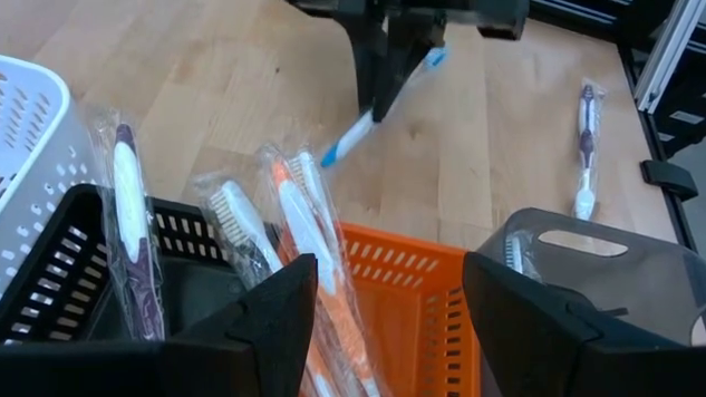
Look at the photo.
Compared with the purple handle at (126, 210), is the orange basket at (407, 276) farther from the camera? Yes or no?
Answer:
Yes.
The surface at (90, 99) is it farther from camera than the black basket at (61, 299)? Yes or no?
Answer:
Yes.
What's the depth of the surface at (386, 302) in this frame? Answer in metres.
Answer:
Its depth is about 0.241 m.
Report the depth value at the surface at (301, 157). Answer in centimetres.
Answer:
Around 19.1 cm.
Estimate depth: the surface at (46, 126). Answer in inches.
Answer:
8.1 in.
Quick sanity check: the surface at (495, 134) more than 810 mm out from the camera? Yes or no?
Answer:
No.
